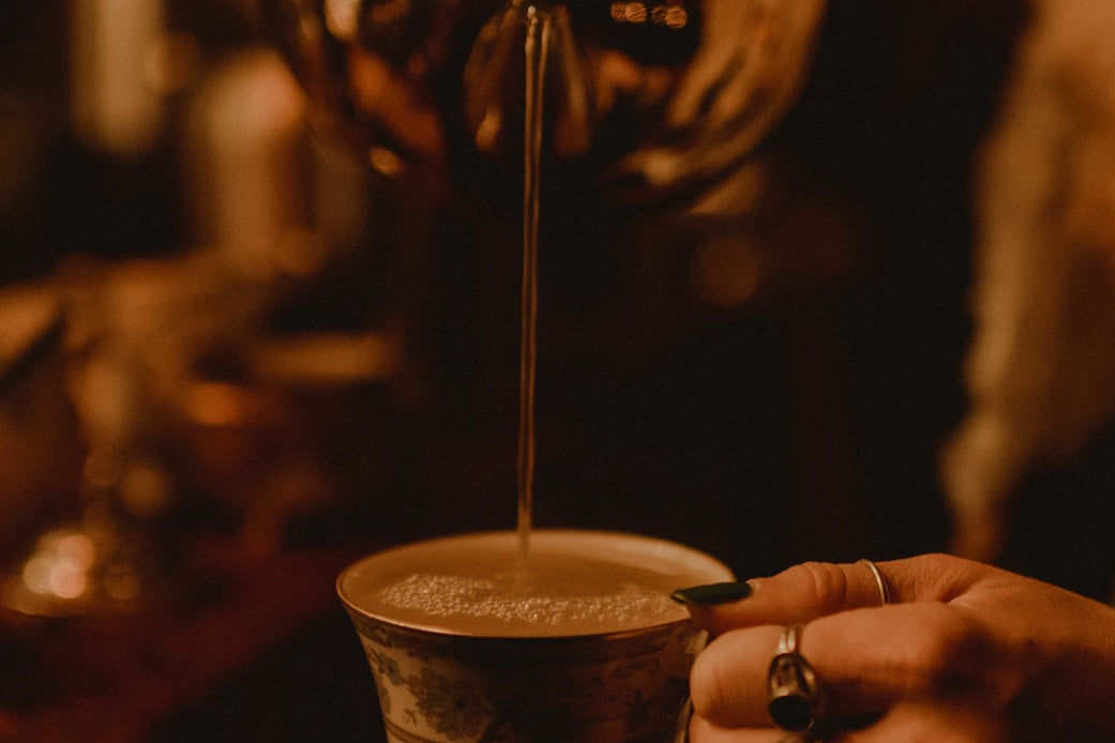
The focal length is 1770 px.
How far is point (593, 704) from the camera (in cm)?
39.3
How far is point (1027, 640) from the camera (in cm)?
37.0
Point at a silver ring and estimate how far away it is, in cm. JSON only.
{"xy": [794, 685], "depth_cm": 36.3}
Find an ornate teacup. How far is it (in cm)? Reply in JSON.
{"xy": [533, 713], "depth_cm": 39.2}
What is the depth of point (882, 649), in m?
0.361
